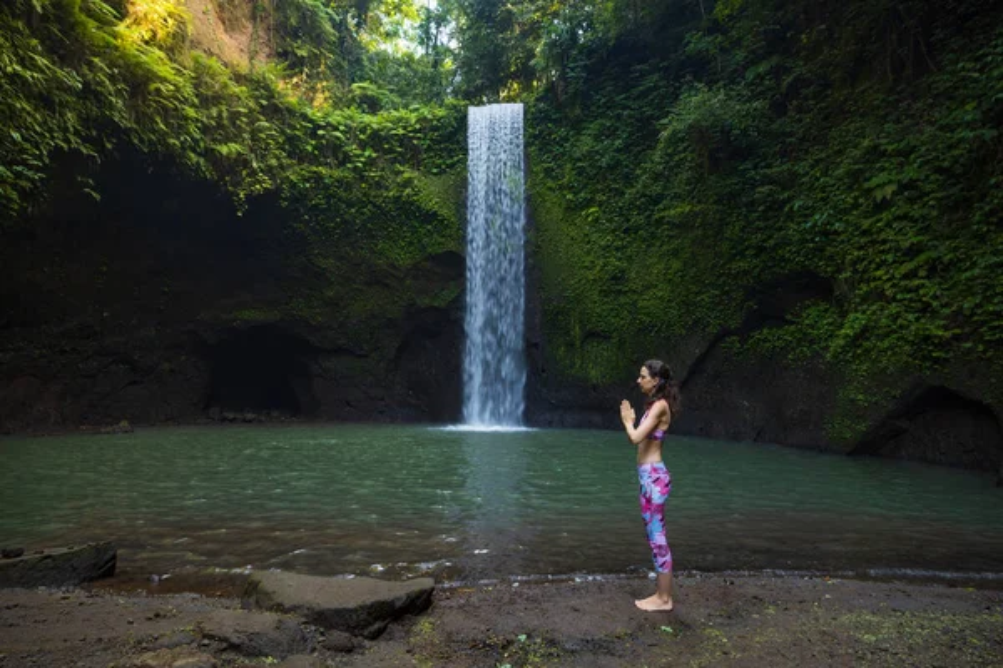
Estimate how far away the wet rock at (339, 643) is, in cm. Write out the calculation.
Edge pixels: (323, 639), (362, 646)
True span ≈ 18.3 cm
Apparent span = √((362 - 323)² + (646 - 639)²) = 40 px
Focal length ≈ 600 px
Distance from the camera = focal length · true span / apparent span = 600 · 18.3 / 40 = 274.5 cm
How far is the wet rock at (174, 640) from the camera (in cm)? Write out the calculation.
Edge pixels: (154, 645), (198, 636)
True span ≈ 19.9 cm
Apparent span = √((198 - 154)² + (645 - 636)²) = 45 px
Distance from the camera = focal length · true span / apparent span = 600 · 19.9 / 45 = 265.3 cm
